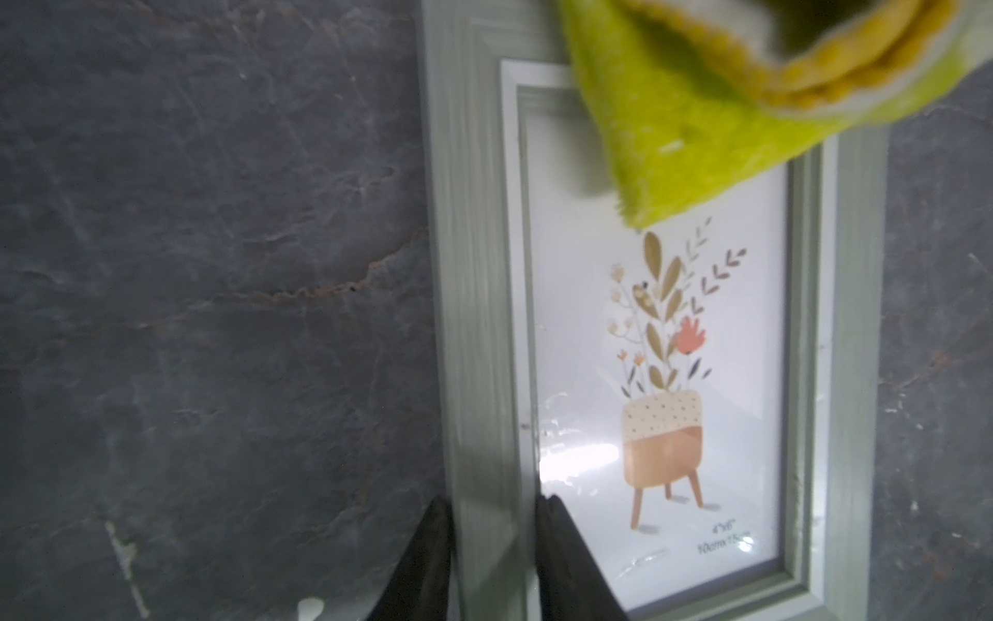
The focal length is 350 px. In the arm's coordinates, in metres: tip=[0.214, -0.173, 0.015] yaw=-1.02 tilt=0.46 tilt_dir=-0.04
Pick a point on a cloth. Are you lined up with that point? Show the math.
Cloth: at (672, 107)
Spot straight below the gripper: (493, 510)
Error right in the picture ≈ 0.034 m
Error up in the picture ≈ 0.094 m
Picture right, in the arm's axes = (cos(yaw), sin(yaw)) = (cos(-1.02), sin(-1.02)) = (0.523, -0.852)
Picture up, in the arm's axes = (-sin(yaw), cos(yaw)) = (0.852, 0.523)
Move = error right × picture right + error up × picture up = 0.034 × (0.523, -0.852) + 0.094 × (0.852, 0.523) = (0.098, 0.020) m
New position = tip + move = (0.214, -0.173) + (0.098, 0.020) = (0.312, -0.153) m
Distance to move = √(0.098² + 0.020²) = 0.100 m
Lined up (within 0.02 m)? 0.100 ≥ 0.02, so no
